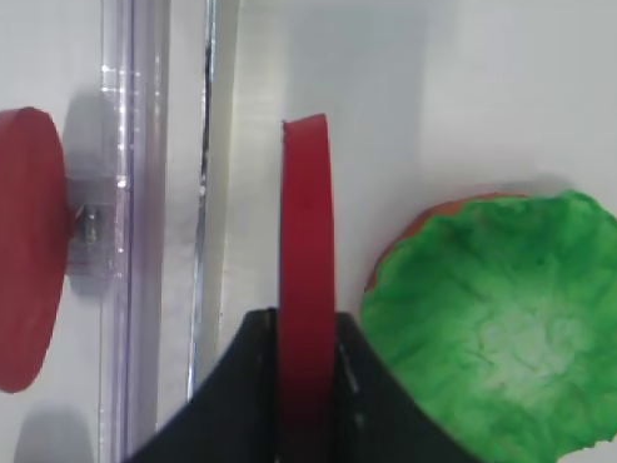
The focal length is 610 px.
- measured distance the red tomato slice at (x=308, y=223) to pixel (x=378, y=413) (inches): 1.4
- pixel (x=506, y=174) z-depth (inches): 9.2
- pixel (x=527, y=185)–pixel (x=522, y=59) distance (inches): 1.9
